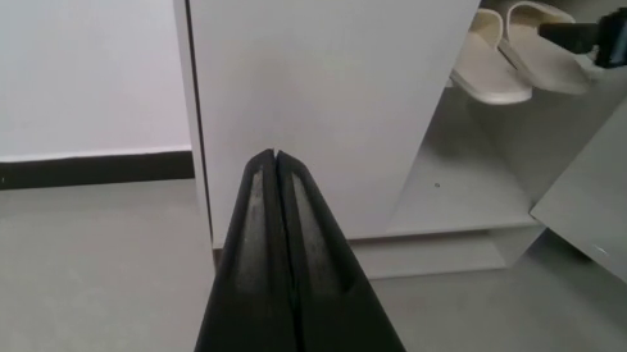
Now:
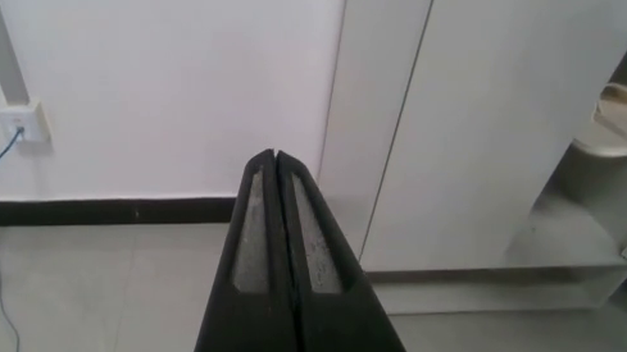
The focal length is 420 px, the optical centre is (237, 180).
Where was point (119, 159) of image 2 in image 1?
out of view
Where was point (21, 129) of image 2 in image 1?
out of view
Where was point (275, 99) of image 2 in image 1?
[117, 35]
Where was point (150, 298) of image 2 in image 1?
[0, 278]
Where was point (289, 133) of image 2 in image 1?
[148, 78]
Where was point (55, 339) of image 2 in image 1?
out of view
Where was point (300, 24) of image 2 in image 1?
out of view
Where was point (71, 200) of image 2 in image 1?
out of view
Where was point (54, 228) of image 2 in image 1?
out of view
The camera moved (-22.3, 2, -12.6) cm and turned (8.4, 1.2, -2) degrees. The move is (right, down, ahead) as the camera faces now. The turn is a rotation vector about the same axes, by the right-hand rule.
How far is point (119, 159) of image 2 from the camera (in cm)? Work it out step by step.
Same point in image 1: out of view, so can't triangulate
Estimated depth ≈ 73.5 cm
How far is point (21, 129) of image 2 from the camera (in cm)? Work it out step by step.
Same point in image 1: out of view, so can't triangulate
Estimated depth ≈ 66.8 cm
